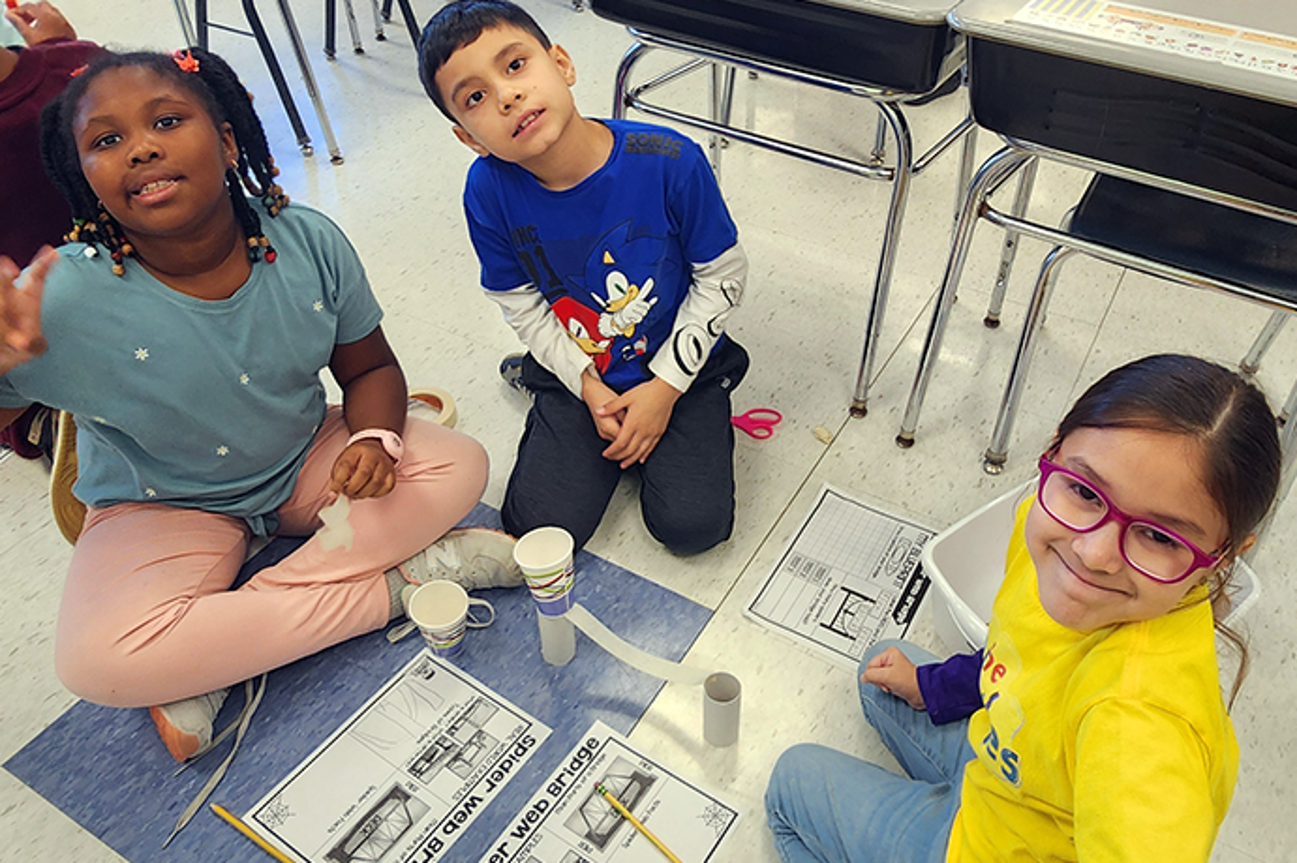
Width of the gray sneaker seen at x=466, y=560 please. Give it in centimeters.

About 8 centimeters across.

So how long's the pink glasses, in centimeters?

Around 13 centimeters, longest side.

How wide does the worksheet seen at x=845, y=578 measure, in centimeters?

Just about 24 centimeters.

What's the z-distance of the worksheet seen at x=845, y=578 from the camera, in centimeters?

150 centimeters, roughly.

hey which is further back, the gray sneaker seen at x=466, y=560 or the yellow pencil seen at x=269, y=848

The farther one is the gray sneaker.

